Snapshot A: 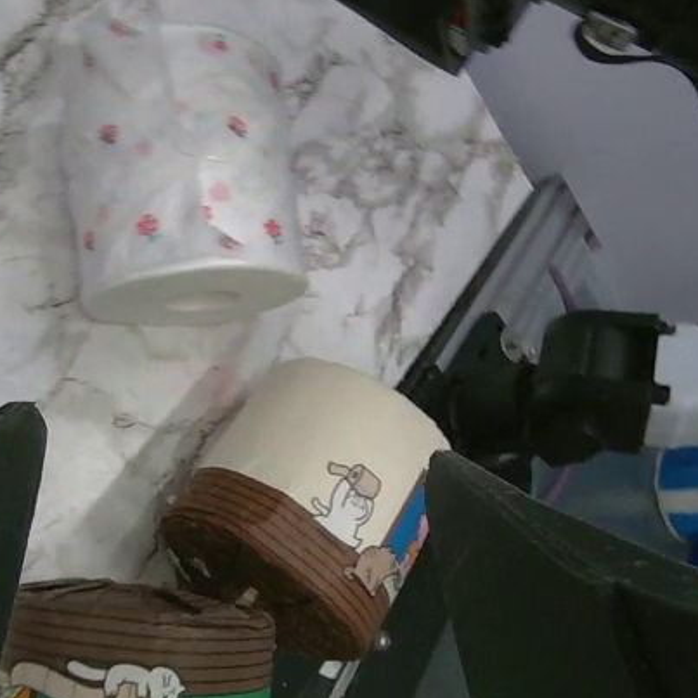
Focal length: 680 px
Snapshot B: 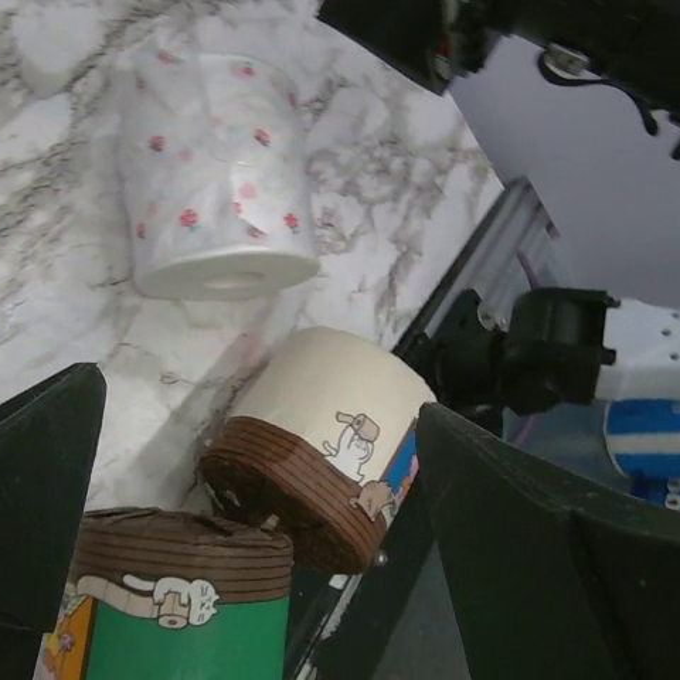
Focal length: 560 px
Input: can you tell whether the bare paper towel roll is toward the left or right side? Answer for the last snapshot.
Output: left
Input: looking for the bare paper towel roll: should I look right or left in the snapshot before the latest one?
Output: left
